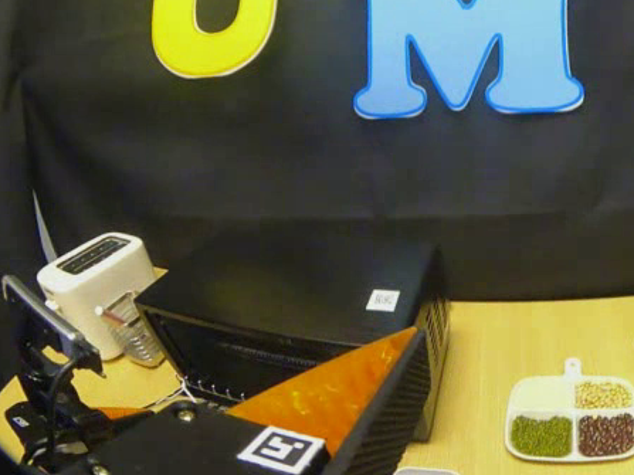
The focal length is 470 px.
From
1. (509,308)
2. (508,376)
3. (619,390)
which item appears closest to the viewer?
(619,390)

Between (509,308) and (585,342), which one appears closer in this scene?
(585,342)

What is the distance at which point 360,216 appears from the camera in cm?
70.7

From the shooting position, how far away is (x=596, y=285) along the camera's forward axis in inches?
23.92

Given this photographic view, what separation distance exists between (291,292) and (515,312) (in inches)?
14.27

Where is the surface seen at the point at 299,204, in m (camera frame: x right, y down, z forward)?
(-0.028, -0.057, 0.738)

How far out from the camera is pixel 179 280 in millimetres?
586

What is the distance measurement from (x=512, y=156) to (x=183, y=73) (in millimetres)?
561

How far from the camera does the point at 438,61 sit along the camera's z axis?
55.0cm

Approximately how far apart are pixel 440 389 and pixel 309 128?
45.4 centimetres

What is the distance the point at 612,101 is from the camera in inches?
18.94

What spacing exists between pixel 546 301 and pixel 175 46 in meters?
0.778

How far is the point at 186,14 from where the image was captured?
26.18 inches

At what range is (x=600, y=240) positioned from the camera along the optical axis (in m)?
0.573

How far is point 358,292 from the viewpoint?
49.6 cm

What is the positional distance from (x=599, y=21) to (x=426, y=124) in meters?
0.294

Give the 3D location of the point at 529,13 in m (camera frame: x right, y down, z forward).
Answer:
(0.258, -0.333, 0.473)

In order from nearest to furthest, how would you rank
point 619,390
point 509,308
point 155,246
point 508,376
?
point 619,390 < point 508,376 < point 509,308 < point 155,246

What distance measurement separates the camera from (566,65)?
0.484m

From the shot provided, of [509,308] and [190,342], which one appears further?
[509,308]

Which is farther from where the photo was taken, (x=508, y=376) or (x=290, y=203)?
(x=290, y=203)

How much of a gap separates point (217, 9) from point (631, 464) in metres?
0.879

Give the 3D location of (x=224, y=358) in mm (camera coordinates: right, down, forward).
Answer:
(-122, 159, 514)
